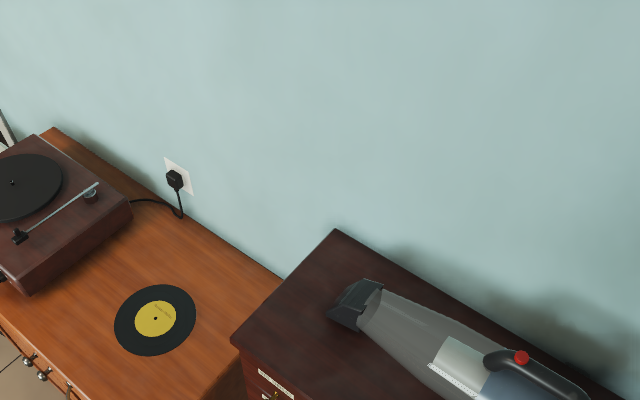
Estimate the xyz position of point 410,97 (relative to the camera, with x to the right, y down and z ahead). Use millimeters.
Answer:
(115, -131, 685)

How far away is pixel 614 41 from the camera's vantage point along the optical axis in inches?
19.53

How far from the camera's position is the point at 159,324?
115.4 cm

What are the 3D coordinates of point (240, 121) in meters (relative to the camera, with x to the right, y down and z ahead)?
(-0.142, -0.140, 0.960)

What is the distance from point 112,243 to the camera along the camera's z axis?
4.257 ft

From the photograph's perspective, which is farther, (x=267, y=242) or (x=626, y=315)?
(x=267, y=242)

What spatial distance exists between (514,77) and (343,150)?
310 mm

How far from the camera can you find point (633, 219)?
59.4cm

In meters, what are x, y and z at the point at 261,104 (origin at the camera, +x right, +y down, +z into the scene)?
(-0.097, -0.158, 0.890)

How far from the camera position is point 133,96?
3.797 ft

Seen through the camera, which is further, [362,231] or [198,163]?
[198,163]

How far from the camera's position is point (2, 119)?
1835 mm

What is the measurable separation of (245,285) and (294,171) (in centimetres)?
39.1

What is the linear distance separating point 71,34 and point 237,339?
2.562ft

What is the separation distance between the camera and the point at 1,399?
185.9 cm

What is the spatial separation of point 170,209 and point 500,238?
895 mm

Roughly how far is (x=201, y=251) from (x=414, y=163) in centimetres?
70.0

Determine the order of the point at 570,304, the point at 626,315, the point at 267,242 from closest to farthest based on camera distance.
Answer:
the point at 626,315, the point at 570,304, the point at 267,242

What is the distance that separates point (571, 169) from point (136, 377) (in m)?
0.894

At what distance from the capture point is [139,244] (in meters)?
1.297

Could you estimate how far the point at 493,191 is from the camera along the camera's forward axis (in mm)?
694

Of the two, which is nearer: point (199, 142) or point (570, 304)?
point (570, 304)

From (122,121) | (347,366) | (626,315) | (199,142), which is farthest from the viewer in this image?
(122,121)
